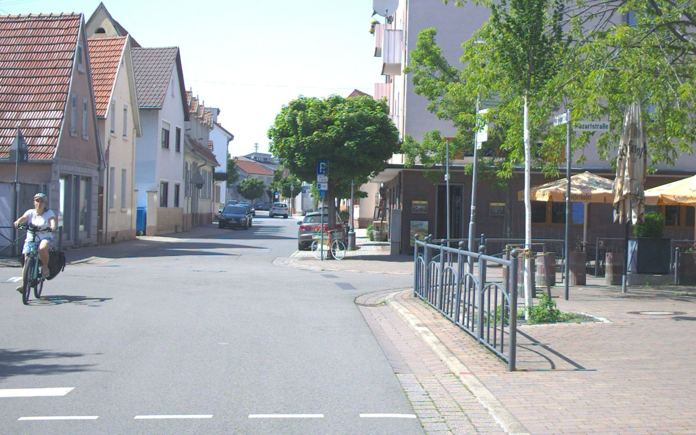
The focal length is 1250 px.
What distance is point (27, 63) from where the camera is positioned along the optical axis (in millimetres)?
40108

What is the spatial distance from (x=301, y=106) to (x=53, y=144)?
7630mm

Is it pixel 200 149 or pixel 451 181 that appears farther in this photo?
pixel 200 149

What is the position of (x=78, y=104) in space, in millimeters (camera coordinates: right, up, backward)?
(-8377, 3485, -38639)

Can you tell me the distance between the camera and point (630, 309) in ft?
56.4

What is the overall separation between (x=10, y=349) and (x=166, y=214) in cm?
4352

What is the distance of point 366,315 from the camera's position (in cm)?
1744

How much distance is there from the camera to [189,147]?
62.8m

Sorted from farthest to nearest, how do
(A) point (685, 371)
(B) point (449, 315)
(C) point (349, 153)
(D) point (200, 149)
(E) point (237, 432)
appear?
(D) point (200, 149)
(C) point (349, 153)
(B) point (449, 315)
(A) point (685, 371)
(E) point (237, 432)

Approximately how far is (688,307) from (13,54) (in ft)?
92.9

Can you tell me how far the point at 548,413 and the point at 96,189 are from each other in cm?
3570

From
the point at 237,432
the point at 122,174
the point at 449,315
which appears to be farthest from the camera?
the point at 122,174

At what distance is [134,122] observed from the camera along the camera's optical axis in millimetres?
48175

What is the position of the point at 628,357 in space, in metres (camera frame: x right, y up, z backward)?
(2.63, -1.30, -11.69)

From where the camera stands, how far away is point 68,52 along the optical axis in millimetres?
39921

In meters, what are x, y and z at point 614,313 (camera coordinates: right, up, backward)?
(3.54, -1.27, -16.53)

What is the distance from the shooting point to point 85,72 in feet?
130

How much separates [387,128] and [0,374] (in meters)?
26.7

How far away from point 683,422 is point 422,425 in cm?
175

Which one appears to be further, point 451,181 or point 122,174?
point 122,174

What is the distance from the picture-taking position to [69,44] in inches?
1582

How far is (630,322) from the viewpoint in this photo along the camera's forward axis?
1484cm

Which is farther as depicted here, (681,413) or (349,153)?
(349,153)
